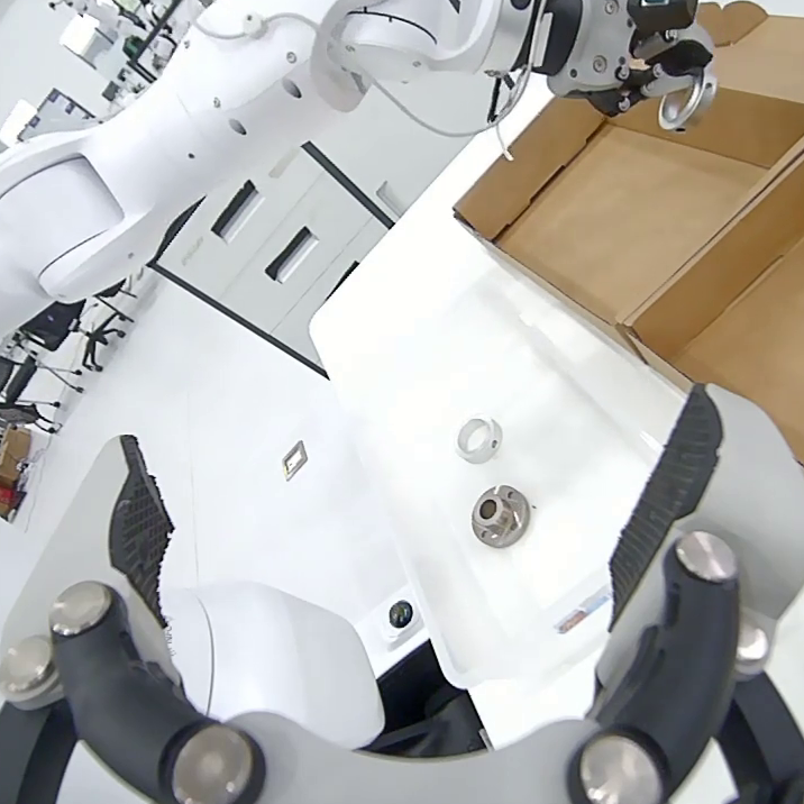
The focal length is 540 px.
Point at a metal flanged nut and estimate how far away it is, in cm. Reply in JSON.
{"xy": [502, 510], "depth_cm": 46.1}
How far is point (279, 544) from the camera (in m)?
1.945
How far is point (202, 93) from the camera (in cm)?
32.7
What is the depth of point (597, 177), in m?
0.605
